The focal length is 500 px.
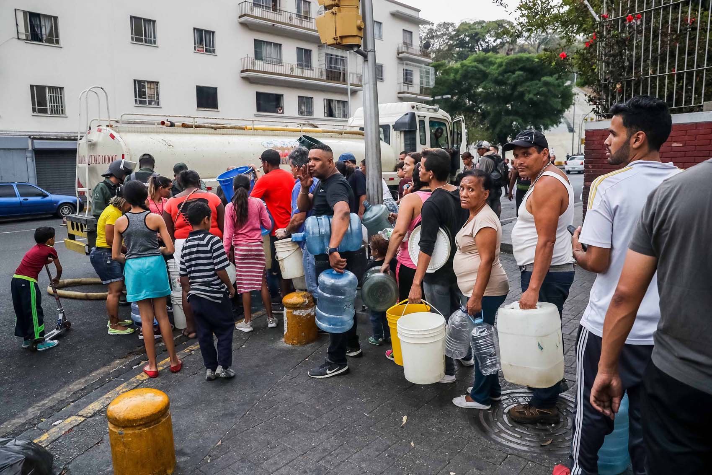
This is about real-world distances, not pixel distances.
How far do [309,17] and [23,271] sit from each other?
29907mm

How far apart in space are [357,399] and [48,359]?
11.4 feet

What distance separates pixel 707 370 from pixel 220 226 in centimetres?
528

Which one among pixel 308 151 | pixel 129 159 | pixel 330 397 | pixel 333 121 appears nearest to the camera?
pixel 330 397

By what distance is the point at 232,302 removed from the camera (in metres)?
6.86

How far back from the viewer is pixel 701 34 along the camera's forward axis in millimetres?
6883

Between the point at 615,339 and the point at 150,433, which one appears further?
the point at 150,433

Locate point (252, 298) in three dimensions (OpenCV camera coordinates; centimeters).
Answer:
(-145, 86, 703)

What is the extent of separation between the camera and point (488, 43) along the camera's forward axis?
48.6 m

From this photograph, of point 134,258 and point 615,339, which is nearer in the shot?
point 615,339

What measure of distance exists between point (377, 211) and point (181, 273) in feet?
7.51

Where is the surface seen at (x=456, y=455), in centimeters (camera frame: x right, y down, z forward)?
(63, 137, 316)

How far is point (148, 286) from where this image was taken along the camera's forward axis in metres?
4.59

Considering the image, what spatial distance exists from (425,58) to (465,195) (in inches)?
1531

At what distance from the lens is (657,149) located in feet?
7.97

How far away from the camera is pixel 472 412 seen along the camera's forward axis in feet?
12.1

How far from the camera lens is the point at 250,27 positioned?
28.7m

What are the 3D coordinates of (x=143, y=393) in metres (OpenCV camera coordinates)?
(-1.36, 1.00, 3.22)

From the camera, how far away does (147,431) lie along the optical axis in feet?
9.92

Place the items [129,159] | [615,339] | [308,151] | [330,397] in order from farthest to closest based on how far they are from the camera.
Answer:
[129,159] → [308,151] → [330,397] → [615,339]

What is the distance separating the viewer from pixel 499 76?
35.2 metres

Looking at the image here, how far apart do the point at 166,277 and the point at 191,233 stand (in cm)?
64
